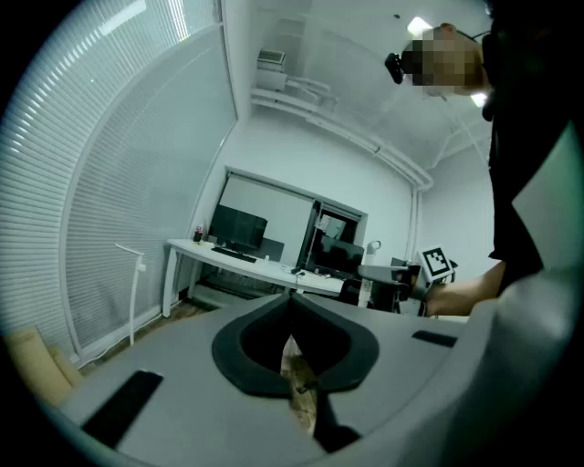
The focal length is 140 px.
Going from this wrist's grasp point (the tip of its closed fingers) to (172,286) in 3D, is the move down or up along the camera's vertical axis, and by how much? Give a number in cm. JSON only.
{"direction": "down", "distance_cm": 55.1}

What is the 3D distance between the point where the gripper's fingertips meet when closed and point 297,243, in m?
1.757

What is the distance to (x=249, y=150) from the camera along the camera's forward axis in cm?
171.7

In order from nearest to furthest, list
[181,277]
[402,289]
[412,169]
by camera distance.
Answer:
[402,289] < [181,277] < [412,169]

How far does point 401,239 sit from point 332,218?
1.373 metres

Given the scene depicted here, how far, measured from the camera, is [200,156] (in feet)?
3.594

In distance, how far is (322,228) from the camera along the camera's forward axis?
81.11 inches

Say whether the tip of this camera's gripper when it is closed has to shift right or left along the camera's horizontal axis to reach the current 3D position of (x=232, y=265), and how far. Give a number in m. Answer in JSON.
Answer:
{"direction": "left", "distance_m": 0.453}

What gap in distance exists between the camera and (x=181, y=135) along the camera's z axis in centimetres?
74.8

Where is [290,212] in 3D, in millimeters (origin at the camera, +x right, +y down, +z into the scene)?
(6, -246, 1882)

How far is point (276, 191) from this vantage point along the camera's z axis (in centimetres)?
187.9

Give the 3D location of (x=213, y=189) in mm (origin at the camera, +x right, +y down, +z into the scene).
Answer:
(-965, -527, 1576)

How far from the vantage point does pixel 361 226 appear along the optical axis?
2.032 meters

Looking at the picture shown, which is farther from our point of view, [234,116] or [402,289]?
[234,116]

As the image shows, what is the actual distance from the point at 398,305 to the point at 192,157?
5.101ft

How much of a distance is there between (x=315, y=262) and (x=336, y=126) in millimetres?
1891

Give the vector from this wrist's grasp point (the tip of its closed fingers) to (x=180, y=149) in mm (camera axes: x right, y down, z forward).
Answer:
(-864, -691, 696)

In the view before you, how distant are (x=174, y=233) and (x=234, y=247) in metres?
0.658

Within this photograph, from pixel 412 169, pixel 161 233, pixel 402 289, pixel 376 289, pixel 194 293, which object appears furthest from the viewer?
pixel 412 169

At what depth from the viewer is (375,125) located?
174.9 centimetres

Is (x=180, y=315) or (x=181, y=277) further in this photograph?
(x=181, y=277)

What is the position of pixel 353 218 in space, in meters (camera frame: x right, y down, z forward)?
(1.031, -0.200, 2.112)

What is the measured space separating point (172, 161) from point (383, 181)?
2869 millimetres

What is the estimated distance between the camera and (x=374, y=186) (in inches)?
79.72

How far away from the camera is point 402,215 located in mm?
2110

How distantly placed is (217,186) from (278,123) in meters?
1.361

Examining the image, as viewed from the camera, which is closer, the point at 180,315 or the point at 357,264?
the point at 180,315
